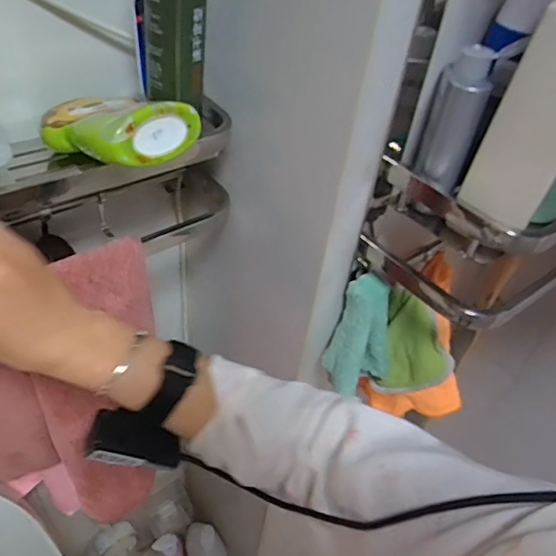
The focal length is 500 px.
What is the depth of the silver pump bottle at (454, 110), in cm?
42.9
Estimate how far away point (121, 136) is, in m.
0.412
